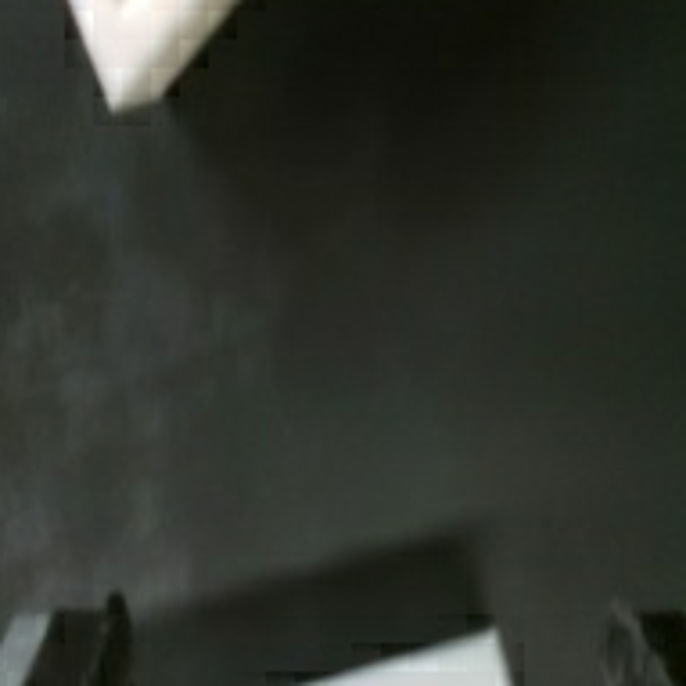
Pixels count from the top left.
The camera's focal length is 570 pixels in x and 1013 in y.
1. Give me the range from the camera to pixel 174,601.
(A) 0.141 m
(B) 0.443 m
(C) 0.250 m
(A)
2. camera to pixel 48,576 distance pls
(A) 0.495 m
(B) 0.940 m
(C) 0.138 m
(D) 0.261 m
(C)
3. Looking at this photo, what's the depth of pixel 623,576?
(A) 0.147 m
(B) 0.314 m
(A)
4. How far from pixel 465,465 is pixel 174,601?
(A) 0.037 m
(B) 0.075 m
(B)
